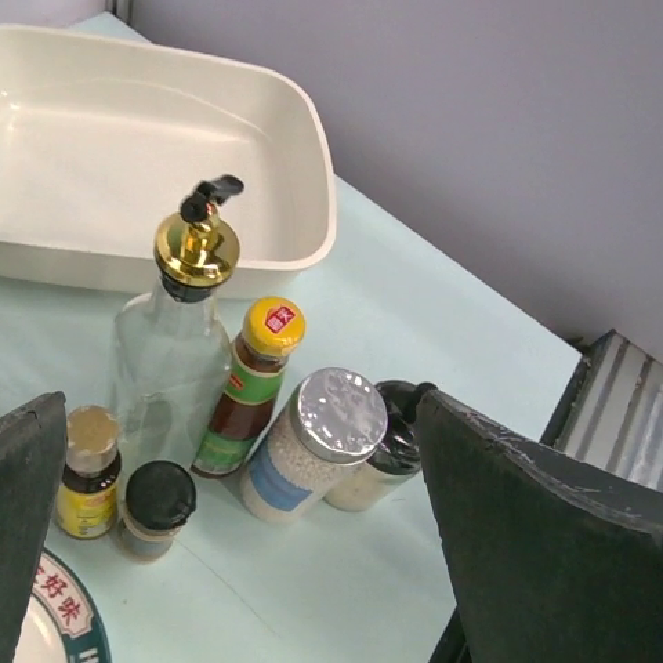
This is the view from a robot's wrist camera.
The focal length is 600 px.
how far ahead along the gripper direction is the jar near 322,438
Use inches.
Around 3.5 in to go.
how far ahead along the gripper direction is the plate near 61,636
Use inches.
Around 0.5 in to go.
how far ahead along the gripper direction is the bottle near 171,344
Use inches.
Around 3.7 in to go.
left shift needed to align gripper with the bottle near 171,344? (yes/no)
Yes.
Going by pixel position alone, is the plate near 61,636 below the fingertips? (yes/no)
Yes.
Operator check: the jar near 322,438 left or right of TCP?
Should be right.
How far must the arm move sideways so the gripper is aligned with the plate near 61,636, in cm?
11.6 cm to the left or so.
